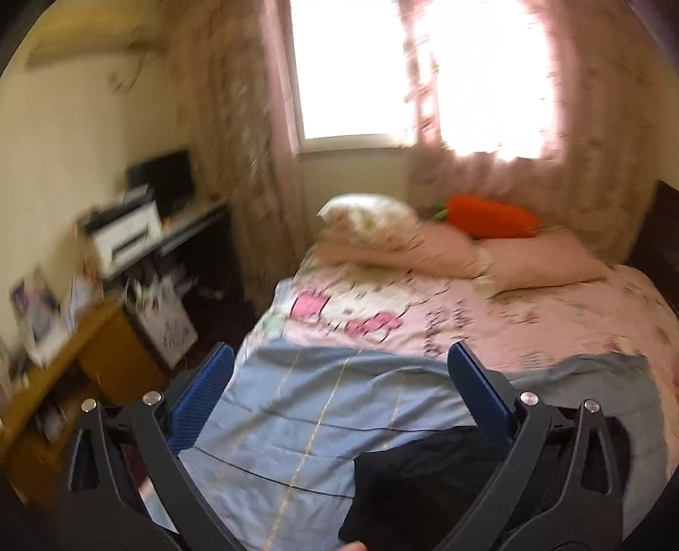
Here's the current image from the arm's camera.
Estimate depth: the printer located at (127, 237).
Options: 159 cm | 91 cm
91 cm
depth of the orange carrot cushion located at (492, 216)
Options: 24 cm | 12 cm | 49 cm | 100 cm
100 cm
distance from camera to the pink patterned cover located at (488, 314)?
Options: 73 cm | 223 cm | 154 cm | 106 cm
73 cm
Estimate the camera's range to the light blue striped sheet located at (306, 403).
Options: 116 cm | 249 cm | 537 cm | 54 cm
54 cm
What's the depth to the black garment located at (420, 479)?
Options: 39 cm | 27 cm
27 cm
